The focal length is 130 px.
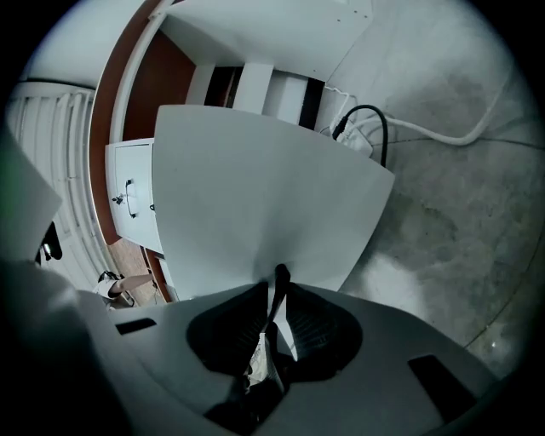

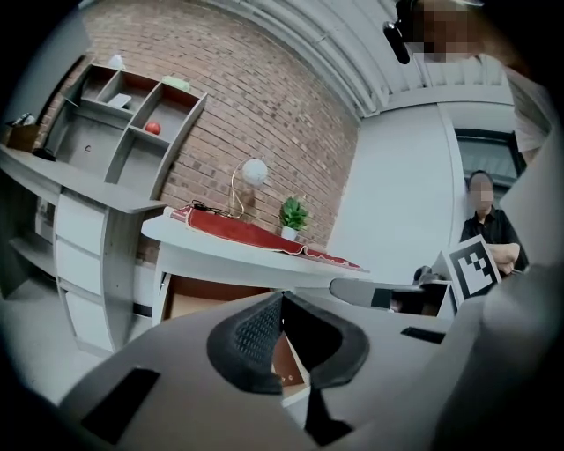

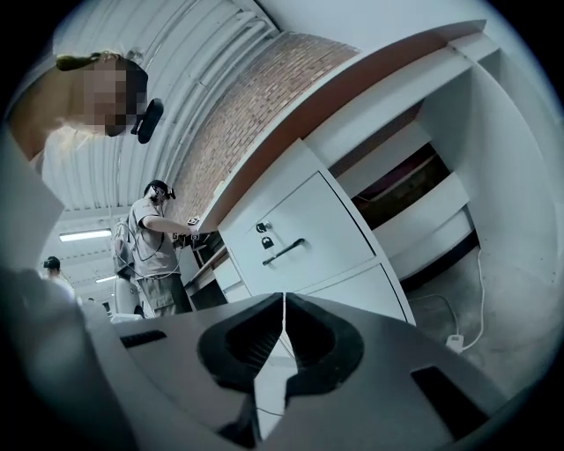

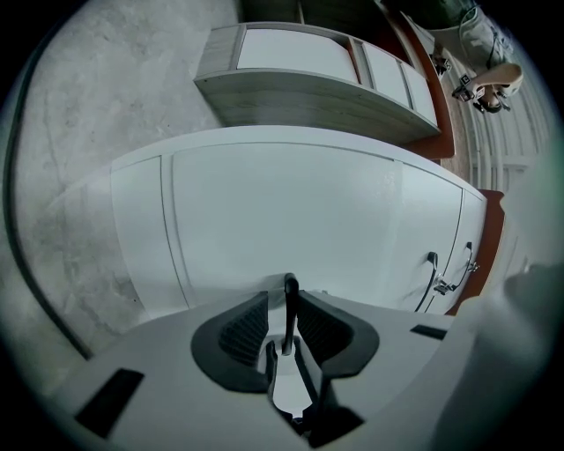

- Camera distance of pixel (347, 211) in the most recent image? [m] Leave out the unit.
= 0.092
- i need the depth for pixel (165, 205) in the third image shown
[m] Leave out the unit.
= 2.254
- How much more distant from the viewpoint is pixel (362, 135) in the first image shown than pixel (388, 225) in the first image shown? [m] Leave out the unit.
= 0.059
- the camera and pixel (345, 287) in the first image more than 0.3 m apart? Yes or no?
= No
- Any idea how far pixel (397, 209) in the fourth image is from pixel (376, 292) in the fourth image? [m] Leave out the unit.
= 0.086
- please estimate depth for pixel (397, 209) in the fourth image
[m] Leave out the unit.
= 0.097
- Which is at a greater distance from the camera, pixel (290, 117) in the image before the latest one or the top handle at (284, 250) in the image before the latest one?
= top handle at (284, 250) in the image before the latest one
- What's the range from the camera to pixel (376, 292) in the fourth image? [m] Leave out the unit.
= 0.114
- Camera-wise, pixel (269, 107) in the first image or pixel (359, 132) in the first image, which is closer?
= pixel (359, 132) in the first image
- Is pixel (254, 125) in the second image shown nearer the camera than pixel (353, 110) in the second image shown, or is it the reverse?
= pixel (254, 125) in the second image shown
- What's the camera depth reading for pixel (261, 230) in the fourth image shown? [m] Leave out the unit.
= 0.089
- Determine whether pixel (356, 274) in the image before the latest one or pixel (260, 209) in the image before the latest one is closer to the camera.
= pixel (356, 274) in the image before the latest one
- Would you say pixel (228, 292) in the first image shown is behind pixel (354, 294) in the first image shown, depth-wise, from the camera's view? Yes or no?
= No
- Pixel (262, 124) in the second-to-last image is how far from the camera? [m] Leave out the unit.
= 0.917
